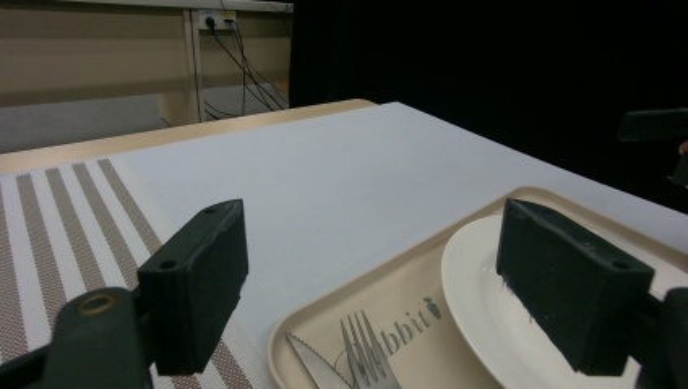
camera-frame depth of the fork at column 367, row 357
~22.1 cm
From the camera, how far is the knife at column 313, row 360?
~21.4 cm
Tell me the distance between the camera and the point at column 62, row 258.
~26.1 cm
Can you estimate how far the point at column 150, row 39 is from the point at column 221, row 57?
~29.6 cm
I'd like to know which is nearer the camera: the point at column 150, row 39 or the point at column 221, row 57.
the point at column 150, row 39
